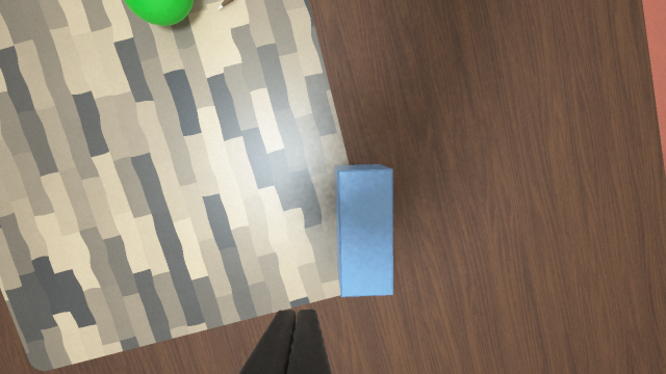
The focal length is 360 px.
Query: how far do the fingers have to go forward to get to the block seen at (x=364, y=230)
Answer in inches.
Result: 6.5 inches
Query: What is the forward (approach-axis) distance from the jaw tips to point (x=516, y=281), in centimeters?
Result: 23.3 centimeters
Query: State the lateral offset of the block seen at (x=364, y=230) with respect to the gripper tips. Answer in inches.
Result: right 1.6 inches
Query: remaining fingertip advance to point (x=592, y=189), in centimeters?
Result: 23.5 centimeters
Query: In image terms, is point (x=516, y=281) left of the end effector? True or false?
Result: false
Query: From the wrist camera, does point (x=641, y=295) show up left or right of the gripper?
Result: right
